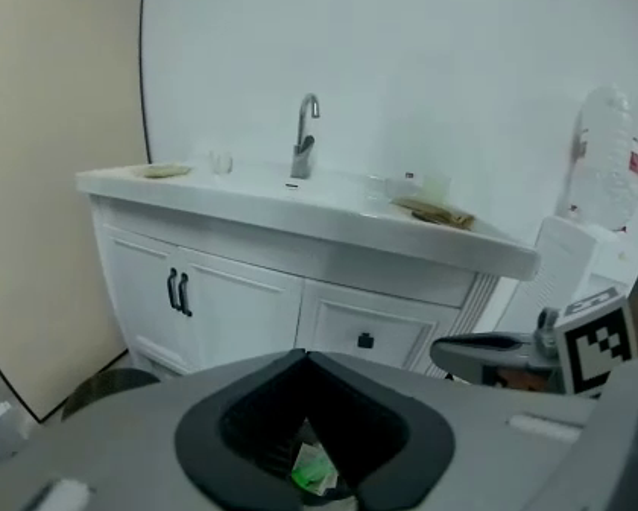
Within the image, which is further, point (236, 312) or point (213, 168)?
point (213, 168)

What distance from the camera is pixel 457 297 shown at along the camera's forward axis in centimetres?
37.0

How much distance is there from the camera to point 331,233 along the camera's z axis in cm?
32.0

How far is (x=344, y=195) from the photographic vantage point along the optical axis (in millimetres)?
597

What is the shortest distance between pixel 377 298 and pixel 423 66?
0.721 m

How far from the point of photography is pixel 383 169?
0.715m

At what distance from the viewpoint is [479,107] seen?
0.570 metres

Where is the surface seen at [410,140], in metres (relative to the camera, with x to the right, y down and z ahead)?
(0.299, -0.364, 0.662)

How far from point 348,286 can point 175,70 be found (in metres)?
1.096

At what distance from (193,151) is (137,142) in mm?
311

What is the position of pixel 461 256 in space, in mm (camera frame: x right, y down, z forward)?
(198, 3, 295)

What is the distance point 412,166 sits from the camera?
0.693 meters

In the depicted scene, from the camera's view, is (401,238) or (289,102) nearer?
(401,238)

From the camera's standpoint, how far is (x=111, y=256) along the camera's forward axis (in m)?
0.507

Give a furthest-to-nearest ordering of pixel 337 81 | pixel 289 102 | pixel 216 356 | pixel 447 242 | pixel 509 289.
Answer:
pixel 509 289, pixel 289 102, pixel 337 81, pixel 216 356, pixel 447 242

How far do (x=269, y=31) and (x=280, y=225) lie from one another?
794 mm

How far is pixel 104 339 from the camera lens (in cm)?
70.3

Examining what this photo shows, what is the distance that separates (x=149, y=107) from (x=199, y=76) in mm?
316

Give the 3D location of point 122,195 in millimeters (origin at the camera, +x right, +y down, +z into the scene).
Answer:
(-408, -122, 373)

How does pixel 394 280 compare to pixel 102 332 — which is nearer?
pixel 394 280

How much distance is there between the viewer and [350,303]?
408 mm

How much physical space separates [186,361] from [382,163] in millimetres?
883

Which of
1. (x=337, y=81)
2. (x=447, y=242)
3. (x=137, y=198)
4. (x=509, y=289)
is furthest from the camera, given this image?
(x=509, y=289)
